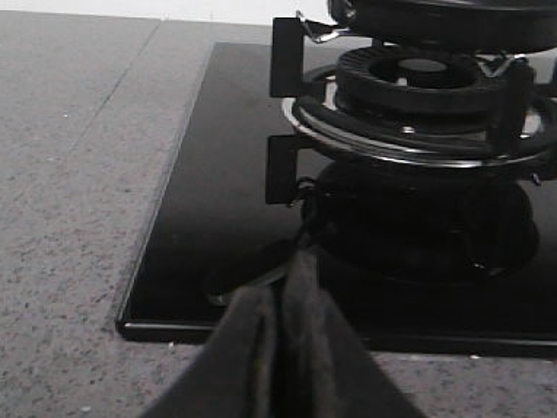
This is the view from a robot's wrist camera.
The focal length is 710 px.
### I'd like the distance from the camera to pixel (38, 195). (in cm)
35.1cm

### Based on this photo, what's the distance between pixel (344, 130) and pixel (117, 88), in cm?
18.8cm

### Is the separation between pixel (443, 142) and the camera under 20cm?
no

